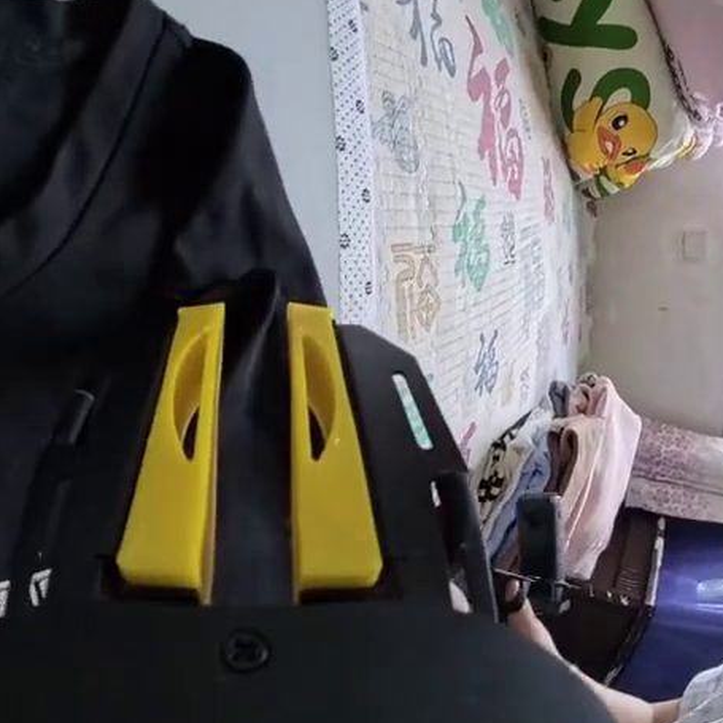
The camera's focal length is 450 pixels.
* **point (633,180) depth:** 103 cm.
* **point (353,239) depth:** 31 cm.
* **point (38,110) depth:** 12 cm.
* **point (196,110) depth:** 17 cm.
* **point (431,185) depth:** 41 cm.
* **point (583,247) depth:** 134 cm.
